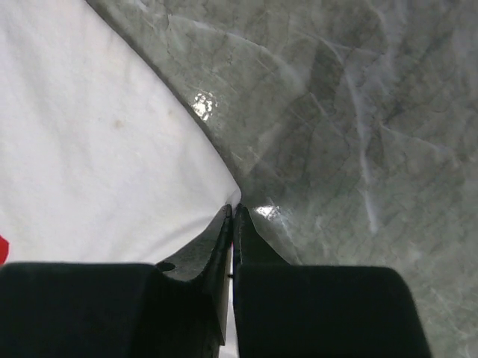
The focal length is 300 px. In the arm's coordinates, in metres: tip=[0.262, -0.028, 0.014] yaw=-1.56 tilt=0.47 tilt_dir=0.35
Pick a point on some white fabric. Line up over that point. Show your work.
White fabric: pixel (113, 178)
Where the gripper would land: (237, 205)
Offset right in the picture ≈ -0.069 m
Offset up in the picture ≈ 0.011 m
Picture right, in the arm's axes = (cos(yaw), sin(yaw)) = (cos(-1.56), sin(-1.56)) = (0.011, -1.000)
Picture up, in the arm's axes = (-sin(yaw), cos(yaw)) = (1.000, 0.011)
Move = offset right × picture right + offset up × picture up = -0.069 × (0.011, -1.000) + 0.011 × (1.000, 0.011) = (0.010, 0.069) m
New position = tip + move = (0.262, -0.028) + (0.010, 0.069) = (0.272, 0.041) m
Distance to move = √(0.010² + 0.069²) = 0.070 m
Lined up before moving (within 0.02 m)? 0.070 ≥ 0.02, so no
